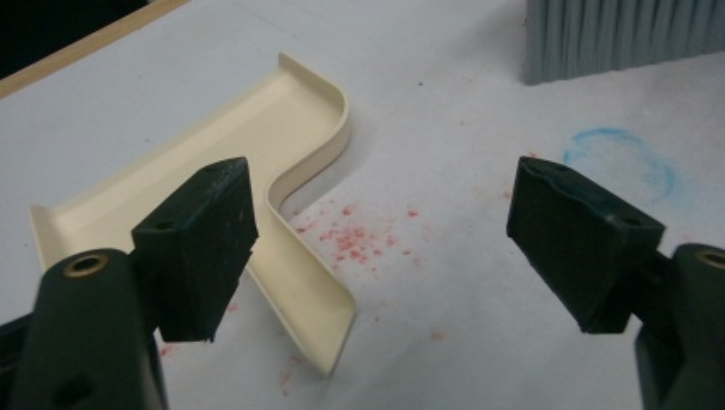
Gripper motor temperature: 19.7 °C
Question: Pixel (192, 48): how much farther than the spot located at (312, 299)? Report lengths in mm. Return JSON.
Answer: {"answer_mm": 147}

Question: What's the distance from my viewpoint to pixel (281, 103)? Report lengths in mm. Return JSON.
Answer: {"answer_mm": 243}

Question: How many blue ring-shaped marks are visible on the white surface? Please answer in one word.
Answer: One

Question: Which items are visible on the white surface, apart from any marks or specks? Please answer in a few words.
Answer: A cream-coloured curved tray and a grey ridged object

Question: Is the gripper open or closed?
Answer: Open

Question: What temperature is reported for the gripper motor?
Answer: The gripper motor temperature is reported as 19.7 °C.

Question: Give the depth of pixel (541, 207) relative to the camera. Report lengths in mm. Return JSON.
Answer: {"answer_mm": 94}

